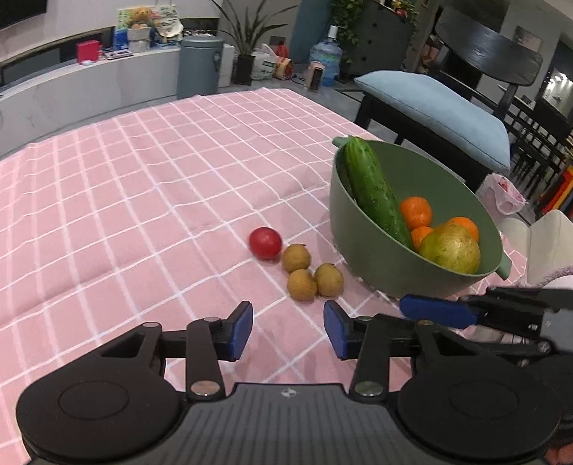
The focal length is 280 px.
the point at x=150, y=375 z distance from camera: 58 mm.
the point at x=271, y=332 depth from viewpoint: 202 mm.
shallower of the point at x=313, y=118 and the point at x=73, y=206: The point at x=73, y=206.
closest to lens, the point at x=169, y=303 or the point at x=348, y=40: The point at x=169, y=303.
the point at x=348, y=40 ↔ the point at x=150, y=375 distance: 2852 mm.
